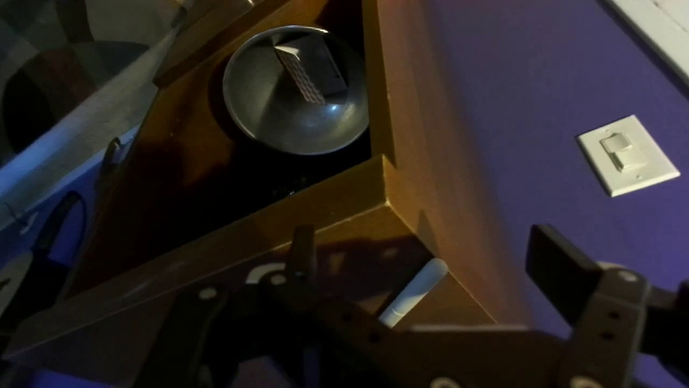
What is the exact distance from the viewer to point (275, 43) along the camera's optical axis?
492 millimetres

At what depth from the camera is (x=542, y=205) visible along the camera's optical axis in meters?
0.587

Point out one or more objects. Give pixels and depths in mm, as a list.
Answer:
- silver bowl (269, 110): 559 mm
- pale rounded stick (414, 293): 231 mm
- light switch (627, 153): 561 mm

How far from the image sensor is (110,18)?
5.199 feet

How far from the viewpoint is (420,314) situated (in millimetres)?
270

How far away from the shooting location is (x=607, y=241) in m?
0.521

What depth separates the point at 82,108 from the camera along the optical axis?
192.4 centimetres

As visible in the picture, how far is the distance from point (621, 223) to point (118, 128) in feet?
7.139

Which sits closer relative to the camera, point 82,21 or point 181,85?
point 181,85

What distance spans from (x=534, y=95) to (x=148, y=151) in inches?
24.61

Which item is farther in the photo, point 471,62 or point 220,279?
point 471,62

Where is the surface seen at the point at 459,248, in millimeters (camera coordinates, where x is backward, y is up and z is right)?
(-276, -36, 79)

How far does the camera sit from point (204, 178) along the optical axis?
58.0 cm

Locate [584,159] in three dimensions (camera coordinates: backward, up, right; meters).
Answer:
(-0.592, 0.055, 0.355)

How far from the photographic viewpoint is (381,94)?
0.850ft

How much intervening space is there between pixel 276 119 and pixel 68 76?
1745 mm

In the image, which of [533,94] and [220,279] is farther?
[533,94]

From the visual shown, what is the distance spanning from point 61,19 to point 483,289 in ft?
6.428
